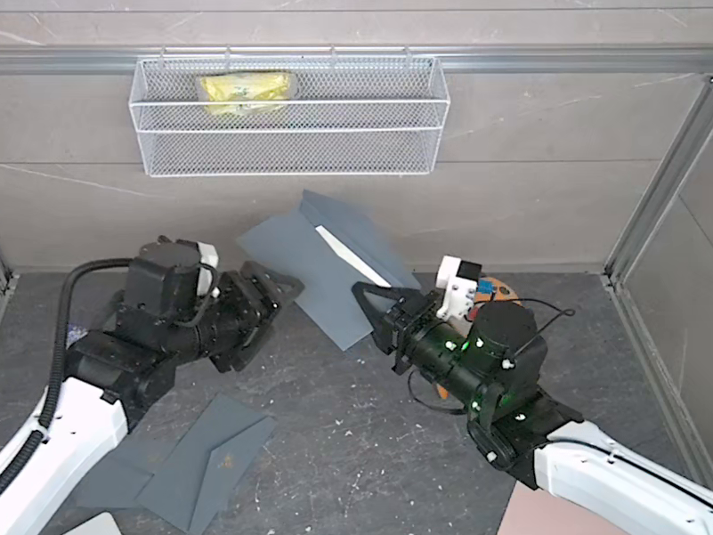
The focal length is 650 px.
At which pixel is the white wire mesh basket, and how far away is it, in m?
(352, 124), 0.899 m
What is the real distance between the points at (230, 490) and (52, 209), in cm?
58.7
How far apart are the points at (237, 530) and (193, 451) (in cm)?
14.0
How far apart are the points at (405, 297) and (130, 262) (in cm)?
31.4
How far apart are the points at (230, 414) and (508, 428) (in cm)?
50.4
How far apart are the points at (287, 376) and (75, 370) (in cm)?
57.8
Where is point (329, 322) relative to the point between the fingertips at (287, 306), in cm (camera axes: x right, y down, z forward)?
4.8, 1.9, -1.5
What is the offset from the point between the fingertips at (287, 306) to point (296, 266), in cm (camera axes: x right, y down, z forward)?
1.1, -5.0, 3.4
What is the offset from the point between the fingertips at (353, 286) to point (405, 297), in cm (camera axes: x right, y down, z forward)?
5.3, 1.5, -4.1
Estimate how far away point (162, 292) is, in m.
0.57
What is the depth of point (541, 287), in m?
1.21
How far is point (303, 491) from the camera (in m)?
0.95
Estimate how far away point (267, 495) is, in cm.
94.8
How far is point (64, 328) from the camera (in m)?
0.57
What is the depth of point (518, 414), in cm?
63.5
